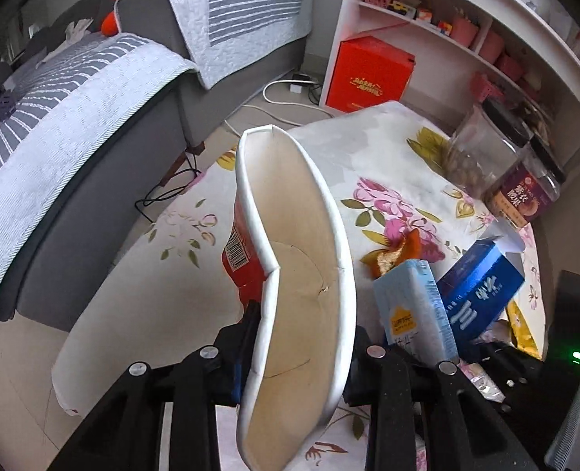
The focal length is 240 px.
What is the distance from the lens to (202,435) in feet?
0.130

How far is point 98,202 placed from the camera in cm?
35.0

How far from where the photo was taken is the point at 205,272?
226 mm

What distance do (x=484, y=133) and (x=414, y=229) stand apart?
19.1 centimetres

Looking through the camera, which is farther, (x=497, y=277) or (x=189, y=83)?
(x=189, y=83)

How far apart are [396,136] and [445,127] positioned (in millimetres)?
863

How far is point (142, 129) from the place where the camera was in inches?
15.75

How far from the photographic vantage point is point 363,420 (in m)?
0.168

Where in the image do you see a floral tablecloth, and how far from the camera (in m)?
(376,153), 0.350 m

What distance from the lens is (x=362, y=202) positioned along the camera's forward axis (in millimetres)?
288

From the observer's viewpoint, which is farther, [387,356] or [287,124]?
[287,124]

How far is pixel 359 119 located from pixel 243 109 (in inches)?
20.71

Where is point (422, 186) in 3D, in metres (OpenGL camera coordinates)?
(0.200, 0.076, -0.323)

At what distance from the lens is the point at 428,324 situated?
155mm

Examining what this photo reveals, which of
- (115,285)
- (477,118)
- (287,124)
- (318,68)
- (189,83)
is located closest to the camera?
(115,285)

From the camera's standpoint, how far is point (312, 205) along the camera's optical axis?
0.343 ft

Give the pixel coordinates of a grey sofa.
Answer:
(101, 176)

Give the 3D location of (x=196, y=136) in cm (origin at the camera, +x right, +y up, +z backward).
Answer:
(-25.7, 27.3, -59.0)

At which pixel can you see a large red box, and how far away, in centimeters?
[370, 76], 67.8 centimeters

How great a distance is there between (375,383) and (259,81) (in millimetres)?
910
